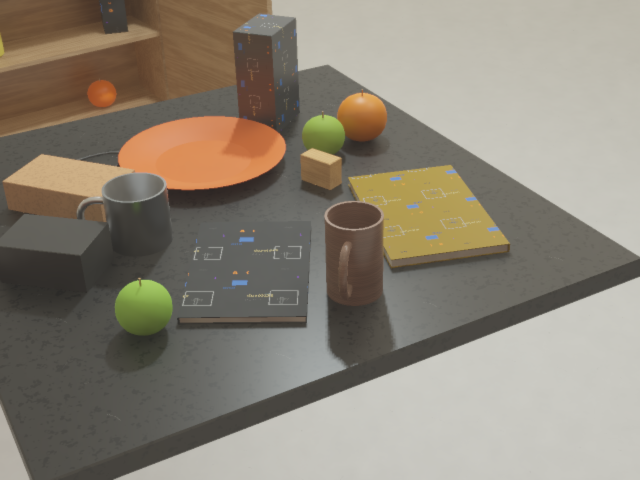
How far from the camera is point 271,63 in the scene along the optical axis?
4.842ft

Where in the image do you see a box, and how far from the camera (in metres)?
(59, 187), 1.301 metres

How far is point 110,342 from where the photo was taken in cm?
107.1

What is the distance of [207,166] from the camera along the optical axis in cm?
143.9

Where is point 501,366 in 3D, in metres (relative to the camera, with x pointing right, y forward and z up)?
(0.482, 2.495, -0.336)

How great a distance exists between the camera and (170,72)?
8.054ft

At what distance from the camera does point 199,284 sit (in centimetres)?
115.0

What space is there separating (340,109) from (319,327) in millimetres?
506

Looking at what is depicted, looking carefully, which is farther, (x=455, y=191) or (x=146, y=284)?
(x=455, y=191)

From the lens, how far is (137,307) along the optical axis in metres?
1.04

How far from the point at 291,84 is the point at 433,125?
2328 millimetres

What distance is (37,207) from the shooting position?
1.32m

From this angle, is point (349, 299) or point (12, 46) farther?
point (12, 46)

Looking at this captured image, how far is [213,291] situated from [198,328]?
0.207ft

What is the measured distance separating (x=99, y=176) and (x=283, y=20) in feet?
1.35

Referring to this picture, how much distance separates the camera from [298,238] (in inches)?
48.74

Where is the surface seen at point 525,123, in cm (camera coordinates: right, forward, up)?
(83.4, 381.5, 47.3)

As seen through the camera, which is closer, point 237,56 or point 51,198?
point 51,198
